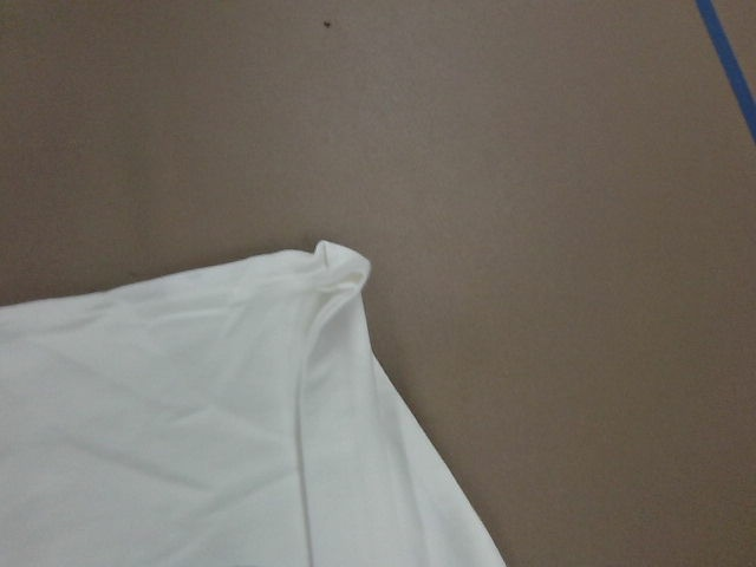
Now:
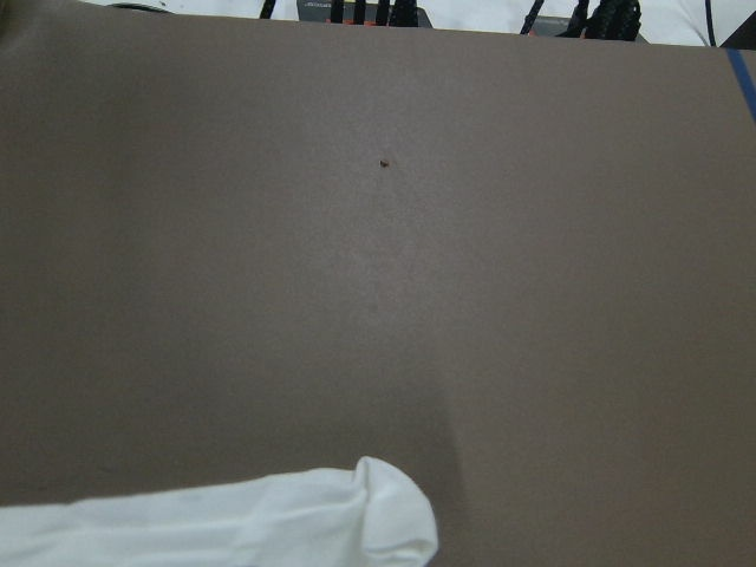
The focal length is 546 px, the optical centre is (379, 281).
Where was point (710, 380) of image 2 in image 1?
[616, 171]
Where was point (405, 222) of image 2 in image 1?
[346, 71]
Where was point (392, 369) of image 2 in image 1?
[343, 184]
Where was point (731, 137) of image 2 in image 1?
out of view
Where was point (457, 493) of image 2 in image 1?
[401, 269]
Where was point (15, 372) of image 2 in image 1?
[56, 211]
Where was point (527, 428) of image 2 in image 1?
[456, 219]
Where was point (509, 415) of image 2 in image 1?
[441, 210]
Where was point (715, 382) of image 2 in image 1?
[620, 171]
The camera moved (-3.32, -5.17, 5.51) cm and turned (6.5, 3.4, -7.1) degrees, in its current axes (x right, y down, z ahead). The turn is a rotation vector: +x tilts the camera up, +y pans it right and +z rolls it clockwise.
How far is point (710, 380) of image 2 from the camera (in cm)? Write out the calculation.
Same point in image 1: (616, 171)
Lens distortion: small
Without the rotation = (616, 171) rotated by (-6.5, -3.4, 7.1) degrees = (583, 263)
Shift in x = 583 - 710 = -127 px
Pixels from centre = 583 - 379 = 204 px
Depth = (focal length * move right - pixels from centre * move ahead) / shift = (546 * (-3.32) - 204 * 5.51) / (-127) = (-1812.72 - 1124.04) / (-127) = -2936.76 / (-127) = 23.1 cm
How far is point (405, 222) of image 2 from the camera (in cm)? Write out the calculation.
Same point in image 1: (346, 71)
Lens distortion: small
Without the rotation = (346, 71) rotated by (-6.5, -3.4, 7.1) degrees = (337, 134)
Shift in y = 134 - 222 = -88 px
Pixels from centre = 134 - 281 = -147 px
Depth = (focal length * move down - pixels from centre * move ahead) / shift = (546 * (-5.17) - (-147) * 5.51) / (-88) = (-2822.82 - (-809.97)) / (-88) = -2012.85 / (-88) = 22.9 cm
